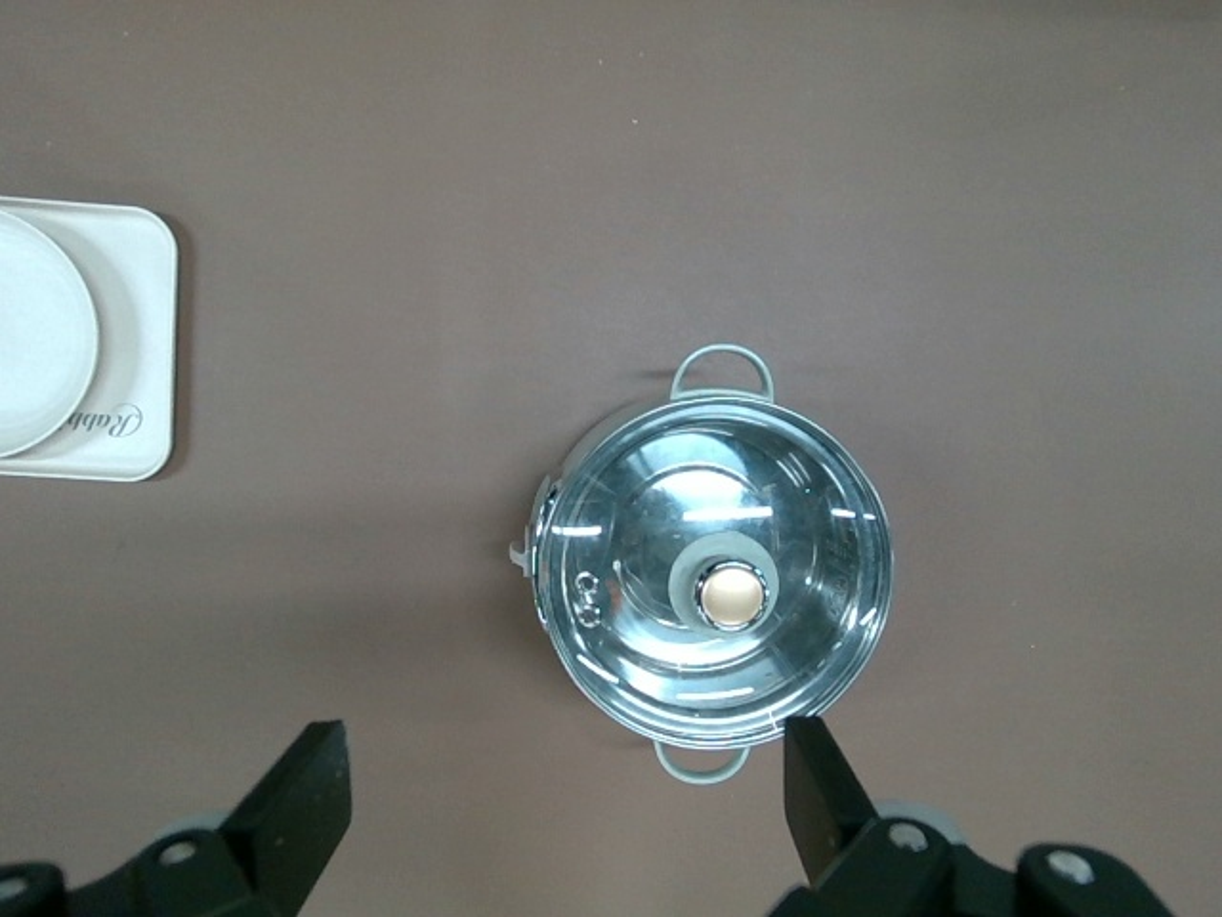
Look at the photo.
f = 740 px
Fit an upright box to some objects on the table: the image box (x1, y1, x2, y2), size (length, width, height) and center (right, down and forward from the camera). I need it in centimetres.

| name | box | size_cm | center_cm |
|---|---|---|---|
| silver pot | [510, 344, 892, 783] | [30.3, 24.0, 18.2] | [8.3, 9.7, 53.8] |

